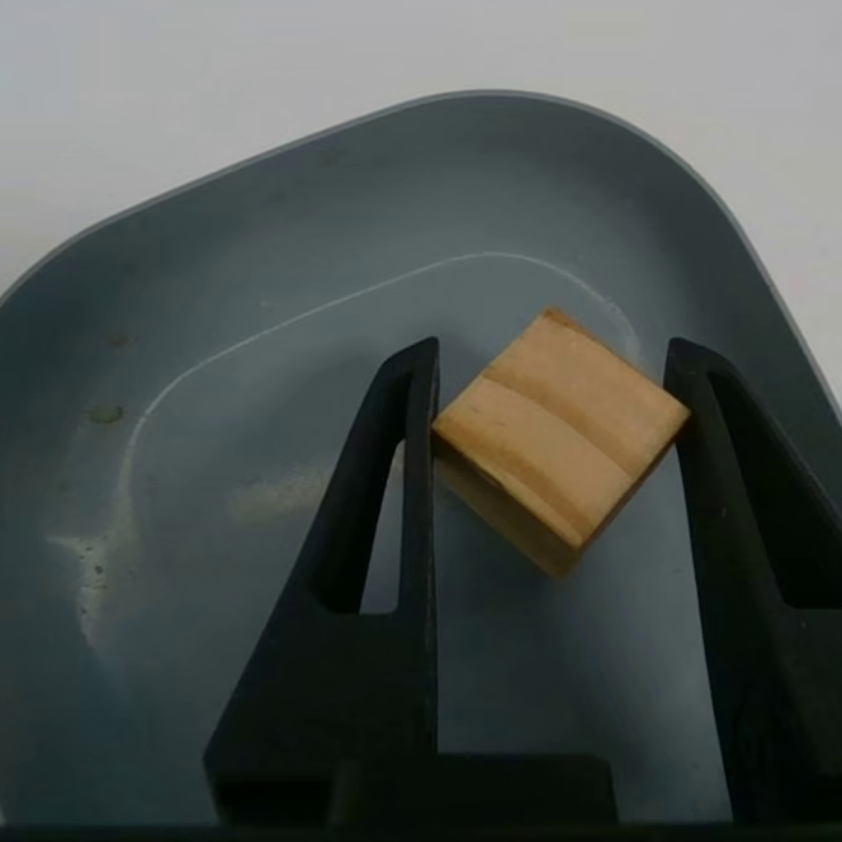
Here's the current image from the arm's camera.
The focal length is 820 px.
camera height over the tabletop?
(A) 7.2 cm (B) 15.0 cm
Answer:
(B) 15.0 cm
